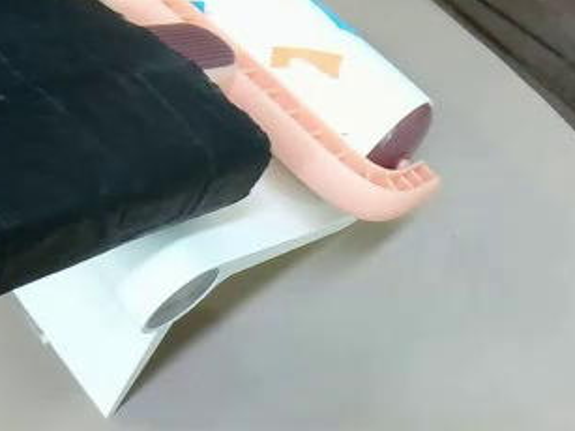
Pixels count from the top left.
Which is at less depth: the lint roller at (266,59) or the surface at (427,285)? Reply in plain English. The lint roller at (266,59), by the look of it.
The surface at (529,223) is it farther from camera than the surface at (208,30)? Yes
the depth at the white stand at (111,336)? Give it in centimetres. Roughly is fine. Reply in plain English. I'd say 20 centimeters.
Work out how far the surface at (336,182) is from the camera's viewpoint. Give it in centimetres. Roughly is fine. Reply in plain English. 18 centimeters from the camera.
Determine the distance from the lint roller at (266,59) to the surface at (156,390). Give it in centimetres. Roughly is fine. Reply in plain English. The distance is about 12 centimeters.
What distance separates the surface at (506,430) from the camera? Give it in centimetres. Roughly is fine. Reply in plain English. The depth is 23 centimeters.
